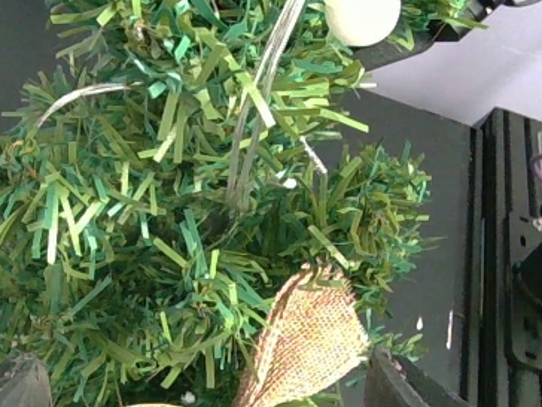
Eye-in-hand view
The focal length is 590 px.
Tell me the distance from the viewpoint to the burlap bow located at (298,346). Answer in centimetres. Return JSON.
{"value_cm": 18.9}

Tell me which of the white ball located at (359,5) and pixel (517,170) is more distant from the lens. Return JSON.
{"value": "pixel (517,170)"}

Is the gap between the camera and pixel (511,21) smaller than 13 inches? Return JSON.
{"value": false}

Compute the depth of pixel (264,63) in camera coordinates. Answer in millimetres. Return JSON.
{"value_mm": 116}

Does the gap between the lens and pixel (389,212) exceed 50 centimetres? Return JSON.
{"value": false}

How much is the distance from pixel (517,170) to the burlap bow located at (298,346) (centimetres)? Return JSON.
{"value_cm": 65.4}

